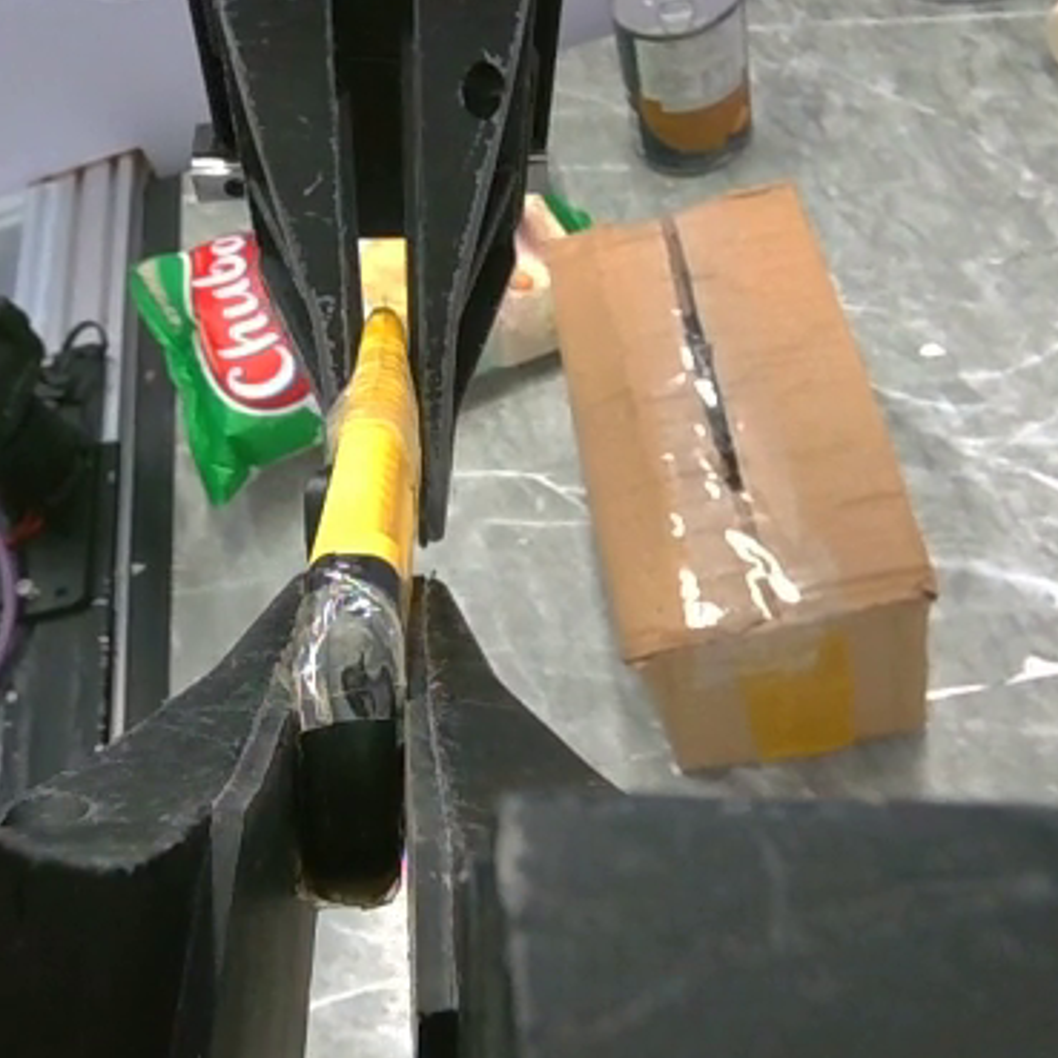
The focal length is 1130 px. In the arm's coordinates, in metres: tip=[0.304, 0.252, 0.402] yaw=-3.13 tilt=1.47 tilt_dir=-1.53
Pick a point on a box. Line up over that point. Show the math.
Box: at (758, 534)
Going straight down, the gripper lands at: (661, 1020)
Offset right in the image ≈ 0.064 m
Offset up in the image ≈ 0.138 m
Image right, in the arm's axes = (cos(yaw), sin(yaw)) = (cos(-3.13), sin(-3.13)) = (-1.000, -0.012)
Image up, in the arm's axes = (-sin(yaw), cos(yaw)) = (0.012, -1.000)
Move = offset right × image right + offset up × image up = 0.064 × (-1.000, -0.012) + 0.138 × (0.012, -1.000) = (-0.062, -0.139) m
Goal = tip + move = (0.304, 0.252) + (-0.062, -0.139) = (0.242, 0.113) m
Distance to move = √((-0.062)² + (-0.139)²) = 0.152 m
Lined up before the move (within 0.02 m)? 0.152 ≥ 0.02, so no
